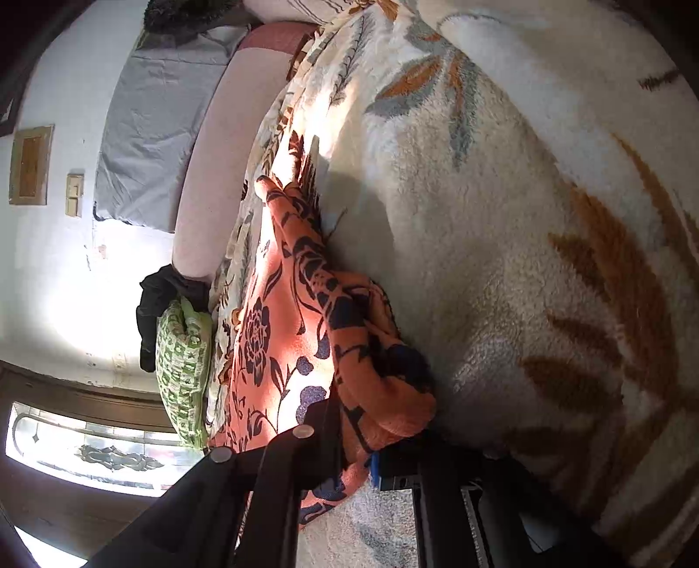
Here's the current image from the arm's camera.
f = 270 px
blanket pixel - (x=525, y=262)
